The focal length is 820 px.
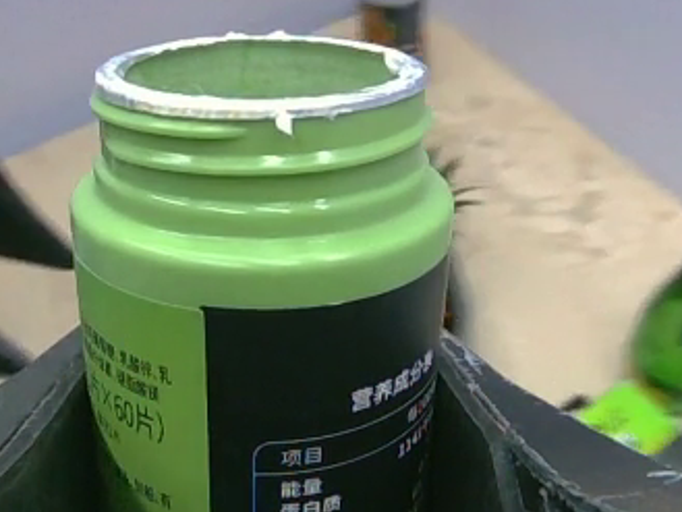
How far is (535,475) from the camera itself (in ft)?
0.268

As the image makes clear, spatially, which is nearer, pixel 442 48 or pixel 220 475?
pixel 220 475

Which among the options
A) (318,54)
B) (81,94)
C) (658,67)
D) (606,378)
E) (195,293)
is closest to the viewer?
(195,293)

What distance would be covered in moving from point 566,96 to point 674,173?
0.144 metres

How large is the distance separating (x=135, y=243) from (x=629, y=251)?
0.716m

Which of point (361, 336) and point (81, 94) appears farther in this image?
point (81, 94)

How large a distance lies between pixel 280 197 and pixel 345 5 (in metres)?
0.999

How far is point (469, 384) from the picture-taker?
111 millimetres

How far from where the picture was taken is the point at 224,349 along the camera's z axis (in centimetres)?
8.8

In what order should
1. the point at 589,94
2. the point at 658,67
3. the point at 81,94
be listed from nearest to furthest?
the point at 658,67 < the point at 589,94 < the point at 81,94

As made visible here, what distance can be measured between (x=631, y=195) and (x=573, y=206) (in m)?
0.056

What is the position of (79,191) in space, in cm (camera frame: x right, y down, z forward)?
(-3.2, -0.8, 9.7)

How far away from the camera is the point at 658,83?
29.59 inches

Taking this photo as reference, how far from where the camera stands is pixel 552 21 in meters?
0.837

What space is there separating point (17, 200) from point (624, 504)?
17.10 inches

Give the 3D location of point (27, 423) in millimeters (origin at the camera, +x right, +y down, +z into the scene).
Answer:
(-36, 19, 90)

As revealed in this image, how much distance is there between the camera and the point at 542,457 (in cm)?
8.7

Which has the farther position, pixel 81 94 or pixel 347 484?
pixel 81 94

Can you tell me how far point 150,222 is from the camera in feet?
0.287

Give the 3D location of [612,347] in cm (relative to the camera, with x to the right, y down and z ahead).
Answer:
(21.9, 7.4, 68.4)

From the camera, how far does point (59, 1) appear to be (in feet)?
2.666

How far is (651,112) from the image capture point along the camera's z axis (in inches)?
30.51

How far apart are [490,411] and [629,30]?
730 mm
